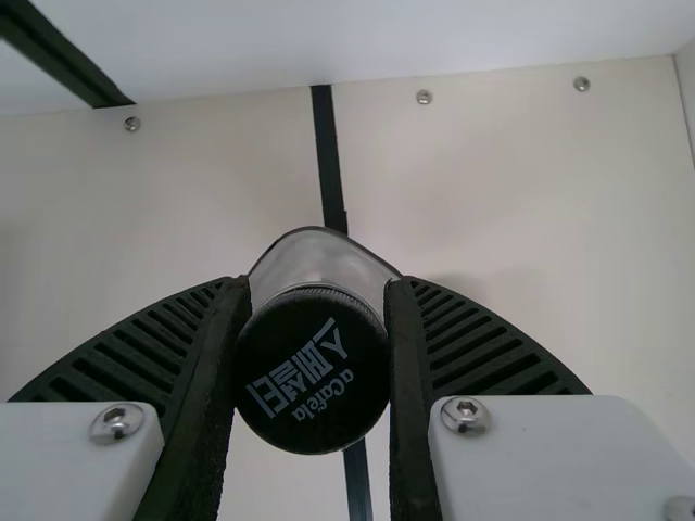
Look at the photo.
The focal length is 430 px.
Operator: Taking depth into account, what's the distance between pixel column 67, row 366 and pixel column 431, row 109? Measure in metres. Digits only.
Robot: 0.352
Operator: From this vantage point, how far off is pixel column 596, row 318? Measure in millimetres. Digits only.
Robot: 348
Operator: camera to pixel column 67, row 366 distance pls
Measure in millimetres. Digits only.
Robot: 78
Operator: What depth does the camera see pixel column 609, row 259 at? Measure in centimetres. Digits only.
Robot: 35.4
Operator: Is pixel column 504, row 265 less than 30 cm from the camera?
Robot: No
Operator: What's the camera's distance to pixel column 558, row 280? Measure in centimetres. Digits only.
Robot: 35.2
